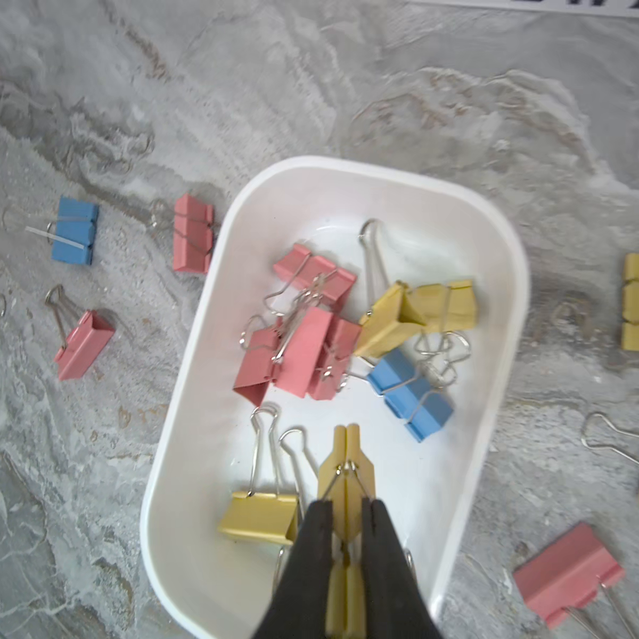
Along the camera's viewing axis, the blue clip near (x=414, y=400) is 8.4in out.
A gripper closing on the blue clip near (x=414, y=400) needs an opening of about 1.1in.
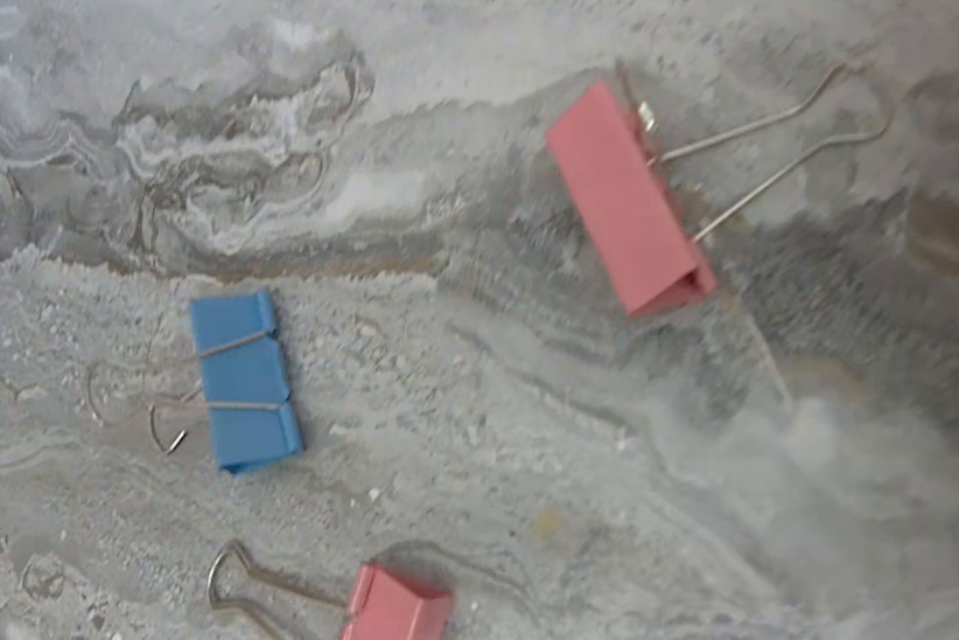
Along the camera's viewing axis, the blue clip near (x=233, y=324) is 9.4in out.
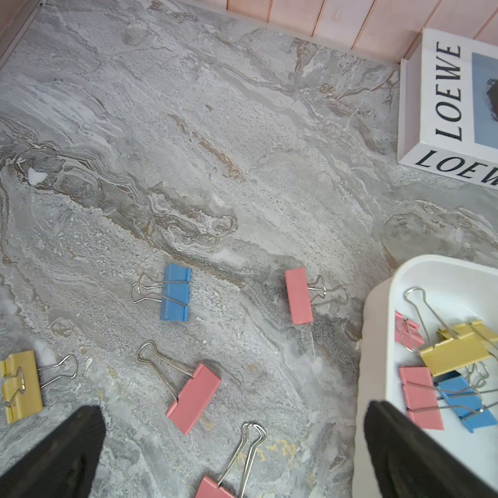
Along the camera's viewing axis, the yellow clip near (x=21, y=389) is 8.9in out.
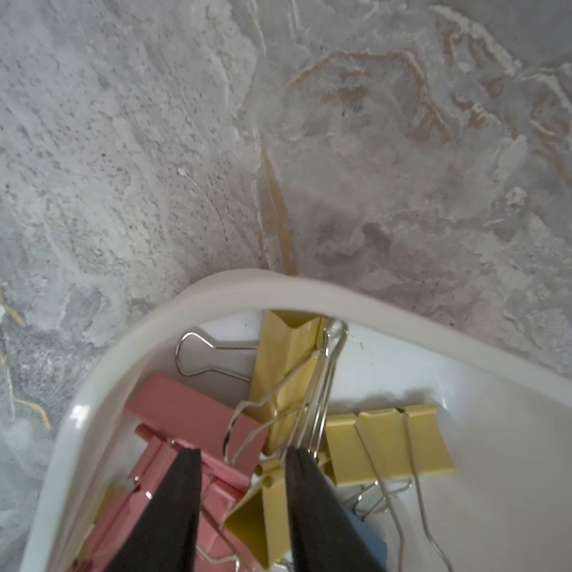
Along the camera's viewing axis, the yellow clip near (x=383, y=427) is 5.4in out.
